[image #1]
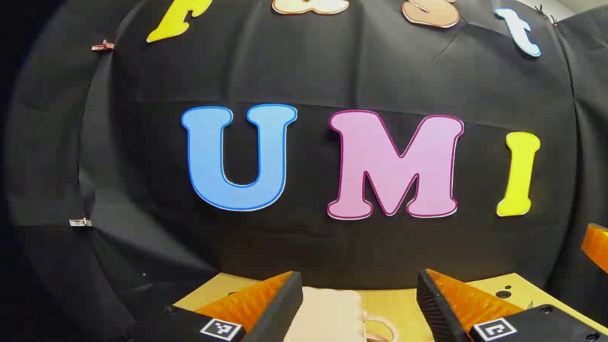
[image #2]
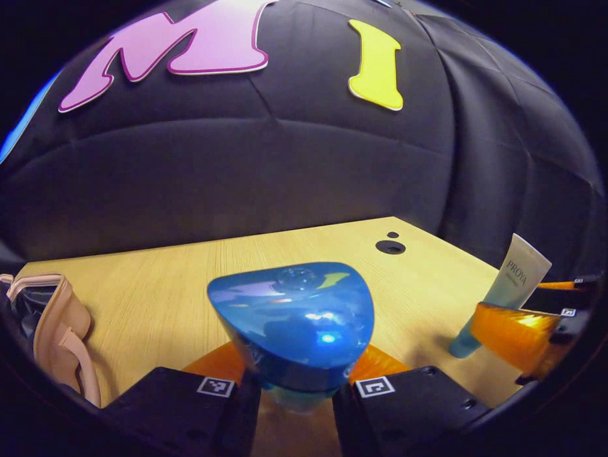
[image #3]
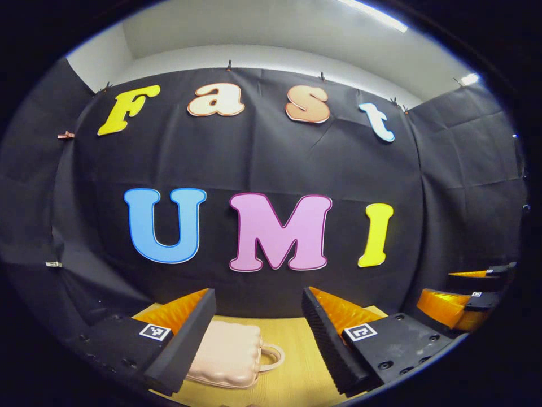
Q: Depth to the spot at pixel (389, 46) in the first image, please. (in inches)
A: Approx. 22.1 in
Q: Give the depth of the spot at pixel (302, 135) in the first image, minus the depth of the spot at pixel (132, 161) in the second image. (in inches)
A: 15.2 in
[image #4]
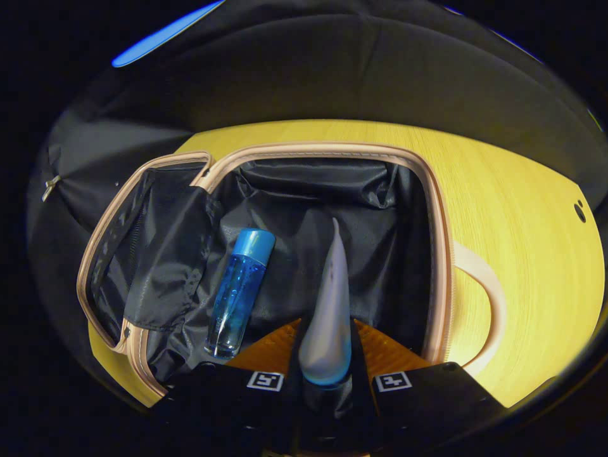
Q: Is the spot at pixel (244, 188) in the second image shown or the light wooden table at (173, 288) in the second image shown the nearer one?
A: The light wooden table at (173, 288) in the second image shown
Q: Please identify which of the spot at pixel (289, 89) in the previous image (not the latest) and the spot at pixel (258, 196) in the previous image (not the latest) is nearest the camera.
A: The spot at pixel (258, 196) in the previous image (not the latest)
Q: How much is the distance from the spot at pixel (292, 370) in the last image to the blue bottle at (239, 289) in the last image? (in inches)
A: Approx. 4.3 in
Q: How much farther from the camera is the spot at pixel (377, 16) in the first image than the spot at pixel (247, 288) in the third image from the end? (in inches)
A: 19.6 in
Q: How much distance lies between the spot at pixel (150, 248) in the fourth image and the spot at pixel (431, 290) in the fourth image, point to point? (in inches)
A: Approx. 9.3 in
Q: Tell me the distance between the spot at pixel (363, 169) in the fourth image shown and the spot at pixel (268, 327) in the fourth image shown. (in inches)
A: Approx. 7.5 in
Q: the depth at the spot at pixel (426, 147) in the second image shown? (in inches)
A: Approx. 17.1 in
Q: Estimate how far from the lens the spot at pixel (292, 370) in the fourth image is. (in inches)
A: Approx. 2.9 in
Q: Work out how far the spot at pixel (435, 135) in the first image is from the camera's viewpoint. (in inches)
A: Approx. 21.5 in
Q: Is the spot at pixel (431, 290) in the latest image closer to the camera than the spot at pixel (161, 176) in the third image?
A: Yes
